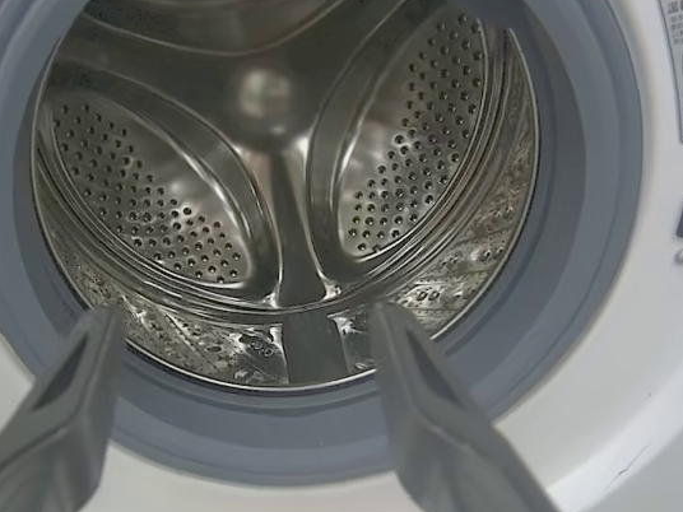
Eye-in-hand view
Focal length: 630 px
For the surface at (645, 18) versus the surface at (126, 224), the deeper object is the surface at (126, 224).
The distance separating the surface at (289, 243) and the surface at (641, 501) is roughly 46.1 cm.
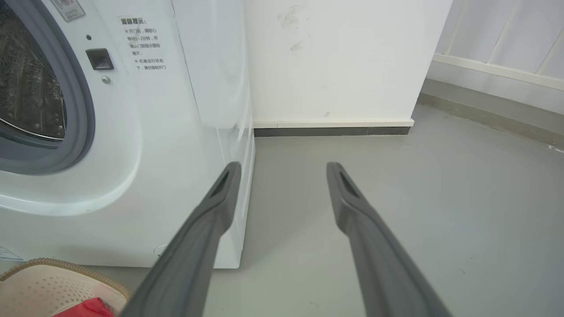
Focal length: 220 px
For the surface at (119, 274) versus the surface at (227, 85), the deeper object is the surface at (119, 274).
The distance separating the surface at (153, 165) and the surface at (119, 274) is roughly 40.1 cm.
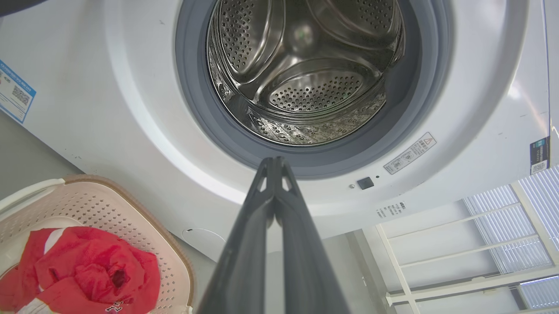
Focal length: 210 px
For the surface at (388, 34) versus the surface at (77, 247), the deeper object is the surface at (388, 34).
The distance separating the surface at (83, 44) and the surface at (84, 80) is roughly 5.4 cm.
